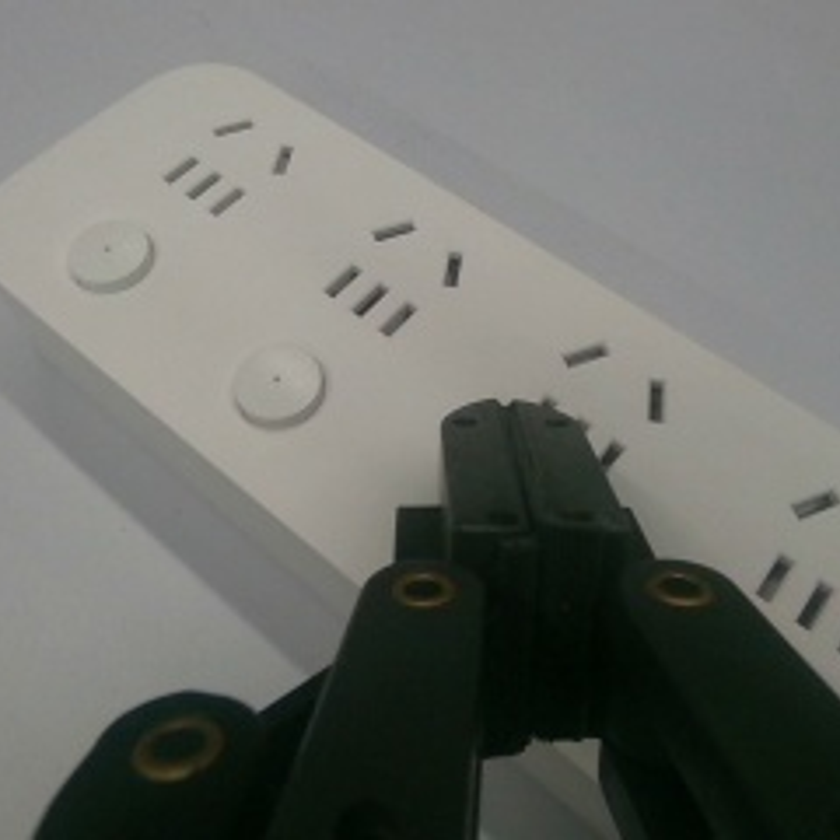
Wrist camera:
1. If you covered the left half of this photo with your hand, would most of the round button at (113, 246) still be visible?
no
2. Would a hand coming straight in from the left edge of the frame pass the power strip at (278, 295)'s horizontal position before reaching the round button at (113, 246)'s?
no
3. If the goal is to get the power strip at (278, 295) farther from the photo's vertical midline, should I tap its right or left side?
right
